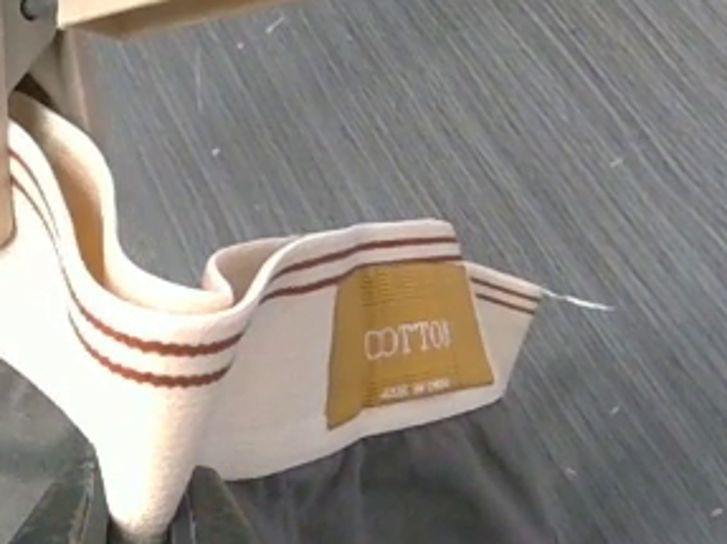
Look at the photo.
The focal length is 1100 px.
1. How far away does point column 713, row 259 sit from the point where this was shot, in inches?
15.1 in.
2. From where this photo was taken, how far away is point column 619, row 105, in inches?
16.7 in.
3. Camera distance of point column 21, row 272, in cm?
13.8 cm.
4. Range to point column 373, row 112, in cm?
44.8 cm.
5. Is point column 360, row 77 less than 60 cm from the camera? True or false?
True.
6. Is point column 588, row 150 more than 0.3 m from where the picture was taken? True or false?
True.
